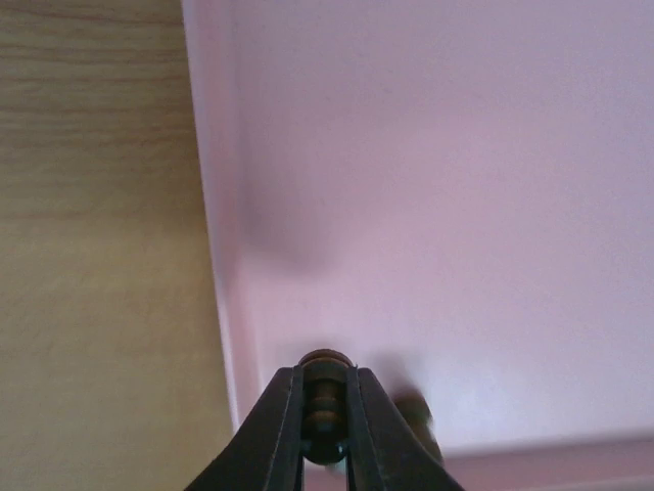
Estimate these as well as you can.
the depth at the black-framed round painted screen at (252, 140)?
black-framed round painted screen not visible

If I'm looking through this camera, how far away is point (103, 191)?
roughly 11.5 centimetres

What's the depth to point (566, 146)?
roughly 12.2 centimetres

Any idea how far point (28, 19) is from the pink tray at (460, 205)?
roughly 12.9 centimetres

